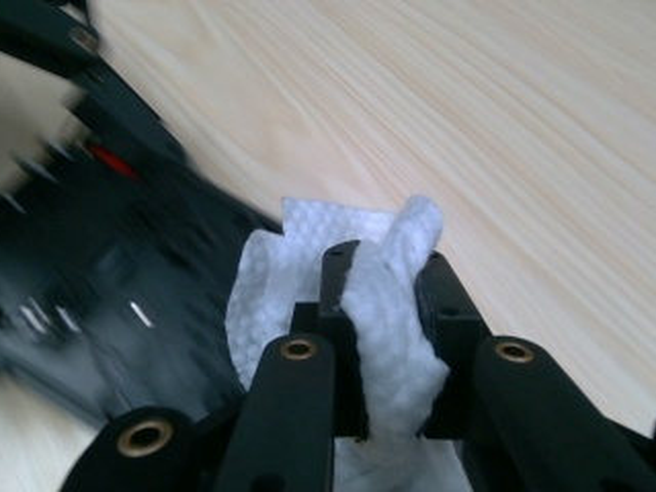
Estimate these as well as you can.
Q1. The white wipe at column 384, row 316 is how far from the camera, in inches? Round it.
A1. 3in

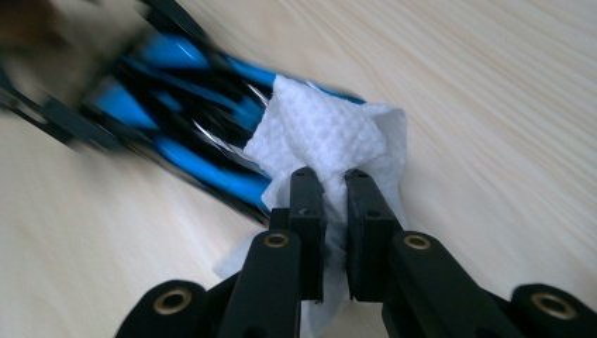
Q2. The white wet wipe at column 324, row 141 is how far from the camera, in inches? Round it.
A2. 4in

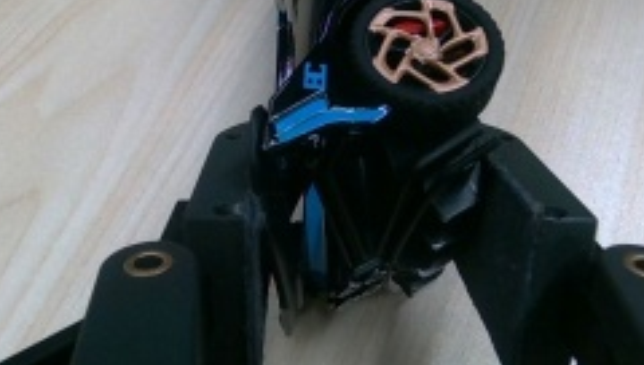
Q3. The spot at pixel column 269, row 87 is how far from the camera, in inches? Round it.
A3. 6in

